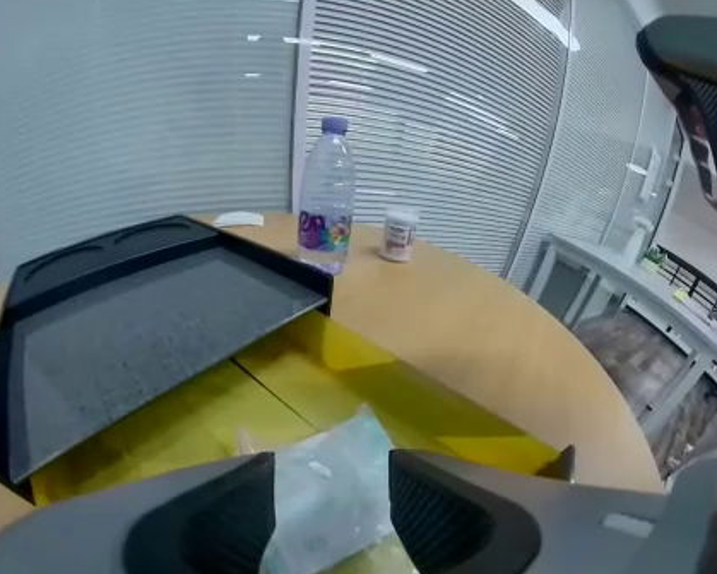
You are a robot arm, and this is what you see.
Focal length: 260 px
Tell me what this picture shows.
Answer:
A gripper is held over a clear plastic bag in a yellow bin with a black tray on it, on a table with a plastic bottle and a small white container.
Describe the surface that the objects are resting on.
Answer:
The objects are on a light wood-coloured table with a curved edge.
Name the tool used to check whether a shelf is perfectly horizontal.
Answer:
A spirit level
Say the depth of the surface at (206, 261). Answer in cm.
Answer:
21.1
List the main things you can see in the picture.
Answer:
Plastic bottle, small white container, black tray, yellow bin, clear plastic bag, gripper, table
